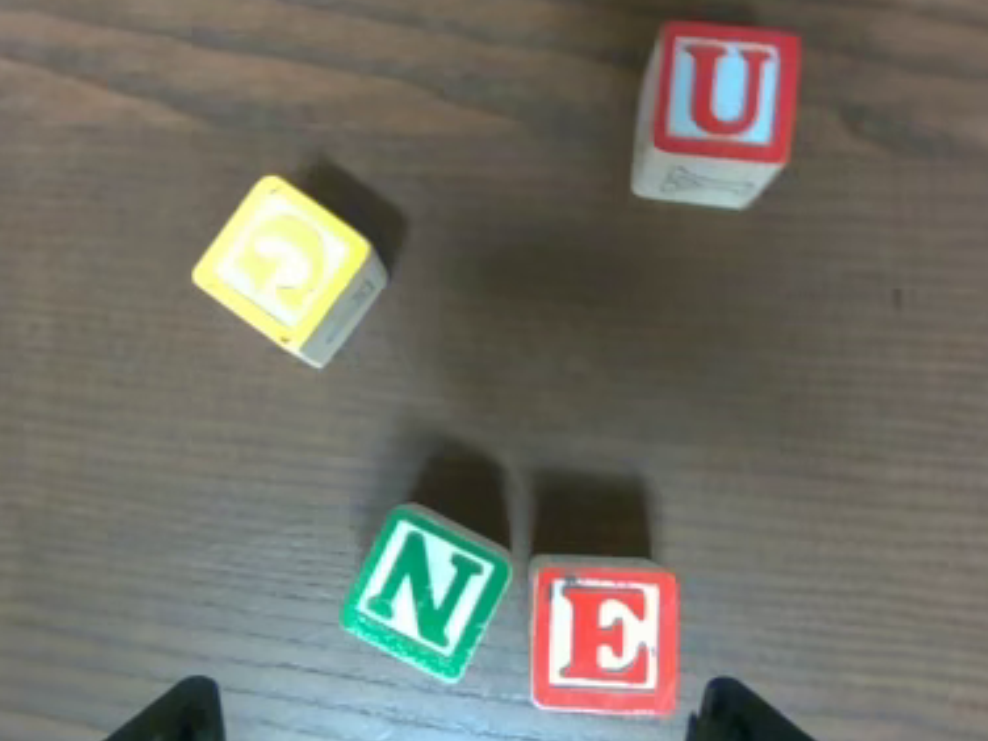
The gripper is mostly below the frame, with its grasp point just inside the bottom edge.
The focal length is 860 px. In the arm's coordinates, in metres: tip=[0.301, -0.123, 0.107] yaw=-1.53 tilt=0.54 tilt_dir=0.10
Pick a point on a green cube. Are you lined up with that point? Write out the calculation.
Green cube: at (424, 600)
Going straight down, the gripper lands at: (460, 619)
Offset right in the image ≈ -0.008 m
Offset up in the image ≈ 0.003 m
Image right, in the arm's axes = (cos(yaw), sin(yaw)) = (cos(-1.53), sin(-1.53)) = (0.041, -0.999)
Image up, in the arm's axes = (-sin(yaw), cos(yaw)) = (0.999, 0.041)
Move = offset right × image right + offset up × image up = -0.008 × (0.041, -0.999) + 0.003 × (0.999, 0.041) = (0.003, 0.008) m
Goal = tip + move = (0.301, -0.123) + (0.003, 0.008) = (0.304, -0.115) m
Distance to move = √(0.003² + 0.008²) = 0.009 m
Lined up (within 0.02 m)? 0.009 < 0.02, so yes
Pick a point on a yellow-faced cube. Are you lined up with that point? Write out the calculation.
Yellow-faced cube: at (290, 269)
Going straight down, the gripper lands at: (460, 619)
Offset right in the image ≈ -0.038 m
Offset up in the image ≈ 0.076 m
Image right, in the arm's axes = (cos(yaw), sin(yaw)) = (cos(-1.53), sin(-1.53)) = (0.041, -0.999)
Image up, in the arm's axes = (-sin(yaw), cos(yaw)) = (0.999, 0.041)
Move = offset right × image right + offset up × image up = -0.038 × (0.041, -0.999) + 0.076 × (0.999, 0.041) = (0.074, 0.041) m
Goal = tip + move = (0.301, -0.123) + (0.074, 0.041) = (0.375, -0.082) m
Distance to move = √(0.074² + 0.041²) = 0.085 m
Lined up (within 0.02 m)? 0.085 ≥ 0.02, so no
